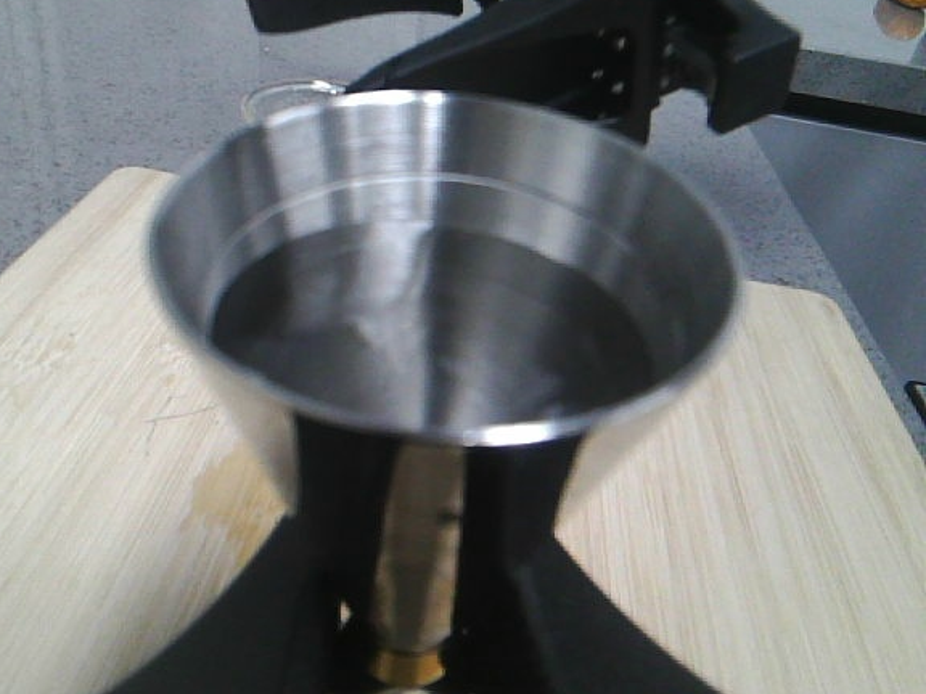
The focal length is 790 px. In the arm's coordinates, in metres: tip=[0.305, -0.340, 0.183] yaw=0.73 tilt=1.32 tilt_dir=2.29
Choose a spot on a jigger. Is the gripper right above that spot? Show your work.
Jigger: pixel (438, 296)
Spot straight below the gripper: (409, 528)
Offset right in the image: about -0.001 m
Offset up in the image: about -0.003 m
Image right, in the arm's axes = (cos(yaw), sin(yaw)) = (cos(0.73), sin(0.73)) = (0.745, 0.667)
Image up, in the arm's axes = (-sin(yaw), cos(yaw)) = (-0.667, 0.745)
Move = offset right * image right + offset up * image up = -0.001 * (0.745, 0.667) + (-0.003) * (-0.667, 0.745) = (0.001, -0.003) m
New position = tip + move = (0.305, -0.340) + (0.001, -0.003) = (0.306, -0.343) m
Distance to move = sqrt(0.001^2 + (-0.003)^2) = 0.003 m
Lined up (within 0.02 m)? 0.003 < 0.02, so yes
